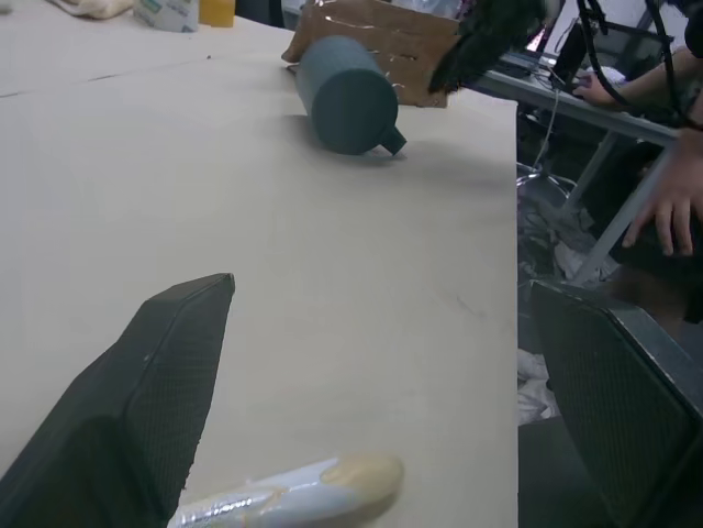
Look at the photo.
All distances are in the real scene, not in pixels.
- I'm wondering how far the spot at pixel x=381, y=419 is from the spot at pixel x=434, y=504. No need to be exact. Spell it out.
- Four centimetres
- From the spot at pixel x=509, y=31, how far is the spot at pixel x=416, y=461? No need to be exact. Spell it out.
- Thirty-three centimetres
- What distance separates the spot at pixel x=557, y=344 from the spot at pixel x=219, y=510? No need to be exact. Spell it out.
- Eleven centimetres
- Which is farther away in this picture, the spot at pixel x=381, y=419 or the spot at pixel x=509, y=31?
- The spot at pixel x=509, y=31
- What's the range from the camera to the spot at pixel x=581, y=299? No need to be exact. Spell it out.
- Eight centimetres
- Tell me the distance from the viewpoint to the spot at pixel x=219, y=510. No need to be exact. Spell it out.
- Thirteen centimetres
